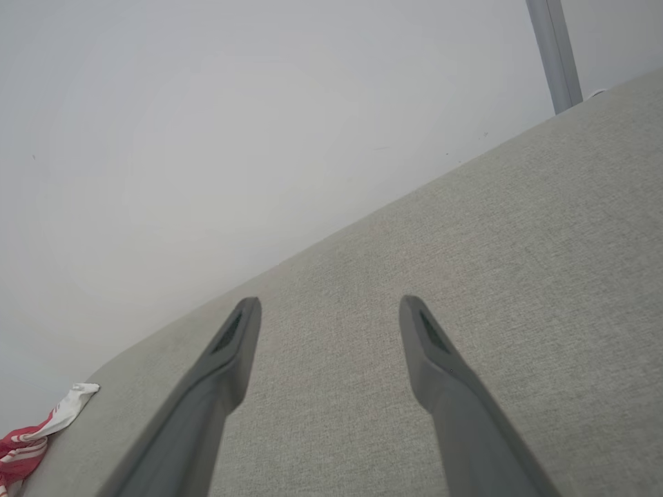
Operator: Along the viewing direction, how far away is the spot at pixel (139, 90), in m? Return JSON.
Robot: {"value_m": 0.512}
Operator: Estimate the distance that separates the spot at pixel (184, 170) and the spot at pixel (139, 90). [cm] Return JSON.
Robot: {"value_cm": 13.4}
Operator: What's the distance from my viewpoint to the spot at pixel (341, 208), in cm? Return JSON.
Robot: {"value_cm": 62.7}
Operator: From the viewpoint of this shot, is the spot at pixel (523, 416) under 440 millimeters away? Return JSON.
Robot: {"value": true}
